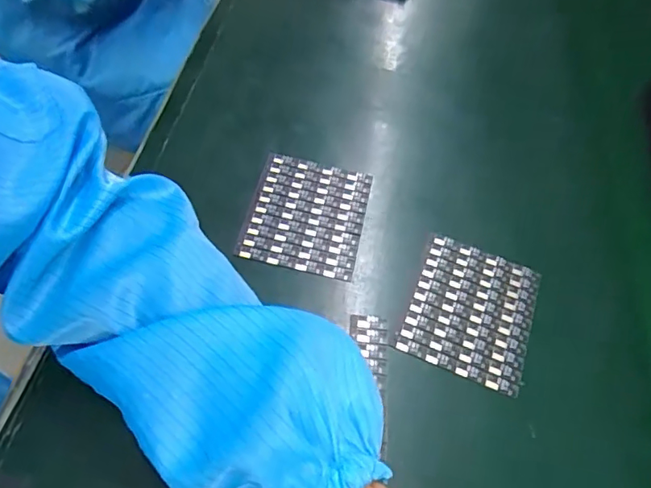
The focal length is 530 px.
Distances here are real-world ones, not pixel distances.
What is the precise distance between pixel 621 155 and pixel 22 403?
0.470 metres

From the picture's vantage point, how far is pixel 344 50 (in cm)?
50.8

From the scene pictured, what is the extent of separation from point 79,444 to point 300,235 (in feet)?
0.611

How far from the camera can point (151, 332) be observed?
0.249 m

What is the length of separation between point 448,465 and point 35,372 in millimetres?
245

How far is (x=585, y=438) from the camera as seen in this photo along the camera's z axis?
31.9cm

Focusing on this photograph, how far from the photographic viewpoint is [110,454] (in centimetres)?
28.8

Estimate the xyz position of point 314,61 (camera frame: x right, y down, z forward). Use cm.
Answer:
(-1.0, -17.1, 49.8)

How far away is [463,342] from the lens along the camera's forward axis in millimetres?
345

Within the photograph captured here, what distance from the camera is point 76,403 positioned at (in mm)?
305

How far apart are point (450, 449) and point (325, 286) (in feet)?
0.419

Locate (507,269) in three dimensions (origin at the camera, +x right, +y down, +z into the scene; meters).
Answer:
(0.130, 0.018, 0.377)

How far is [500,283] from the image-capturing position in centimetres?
37.0

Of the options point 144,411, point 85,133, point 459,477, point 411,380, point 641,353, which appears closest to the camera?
point 144,411

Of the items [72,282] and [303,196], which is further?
[303,196]

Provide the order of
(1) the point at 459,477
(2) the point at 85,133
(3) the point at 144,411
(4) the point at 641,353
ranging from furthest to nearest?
(4) the point at 641,353, (1) the point at 459,477, (2) the point at 85,133, (3) the point at 144,411

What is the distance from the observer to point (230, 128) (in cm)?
43.9

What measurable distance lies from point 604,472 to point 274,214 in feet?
0.865

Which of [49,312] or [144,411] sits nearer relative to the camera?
[144,411]

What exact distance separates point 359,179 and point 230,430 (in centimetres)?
23.6

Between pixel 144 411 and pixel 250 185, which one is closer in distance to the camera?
pixel 144 411

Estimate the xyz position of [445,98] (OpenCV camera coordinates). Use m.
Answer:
(0.107, -0.129, 0.470)

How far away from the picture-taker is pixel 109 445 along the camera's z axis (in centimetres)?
29.2
